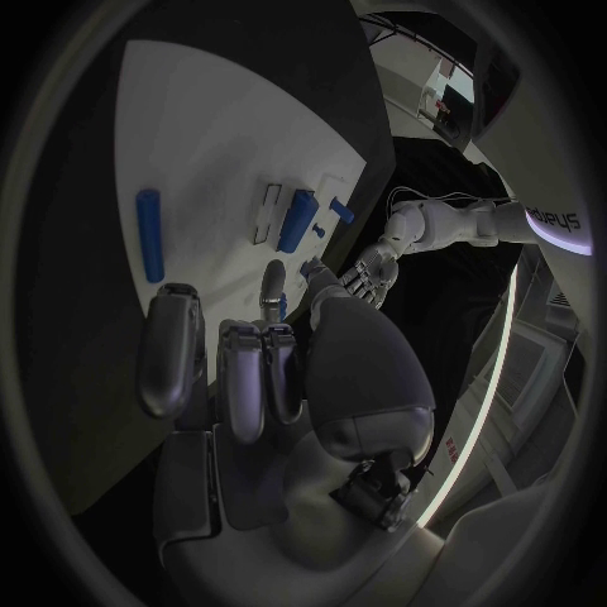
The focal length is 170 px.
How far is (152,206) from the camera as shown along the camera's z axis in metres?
0.067

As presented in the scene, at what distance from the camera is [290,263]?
0.973ft

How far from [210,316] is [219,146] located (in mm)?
140

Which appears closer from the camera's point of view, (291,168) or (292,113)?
(292,113)

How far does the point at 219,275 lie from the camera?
0.169 metres

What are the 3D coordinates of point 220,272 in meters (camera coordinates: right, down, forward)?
(-0.083, -0.026, 0.169)

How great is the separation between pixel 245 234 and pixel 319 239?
207 millimetres

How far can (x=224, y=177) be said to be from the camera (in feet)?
0.360

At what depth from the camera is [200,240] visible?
126mm

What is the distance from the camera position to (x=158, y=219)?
0.074 metres

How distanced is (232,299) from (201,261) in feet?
0.214

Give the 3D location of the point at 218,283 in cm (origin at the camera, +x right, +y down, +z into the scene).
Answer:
(-8.9, -1.7, 17.5)

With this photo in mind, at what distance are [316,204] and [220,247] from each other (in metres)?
0.107

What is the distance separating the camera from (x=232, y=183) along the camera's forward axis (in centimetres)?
11.9

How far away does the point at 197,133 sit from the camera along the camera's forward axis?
0.244 feet

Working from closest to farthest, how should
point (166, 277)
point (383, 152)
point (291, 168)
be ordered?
point (166, 277) → point (291, 168) → point (383, 152)

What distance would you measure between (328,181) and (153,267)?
23.1 centimetres

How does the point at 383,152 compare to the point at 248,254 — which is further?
the point at 383,152

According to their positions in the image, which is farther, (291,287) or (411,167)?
(411,167)

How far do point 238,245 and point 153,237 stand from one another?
0.318 feet

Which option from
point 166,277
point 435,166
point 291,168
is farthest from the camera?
point 435,166

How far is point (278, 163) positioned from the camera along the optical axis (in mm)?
144

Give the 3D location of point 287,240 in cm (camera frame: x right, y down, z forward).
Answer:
(-1.3, -5.8, 19.5)
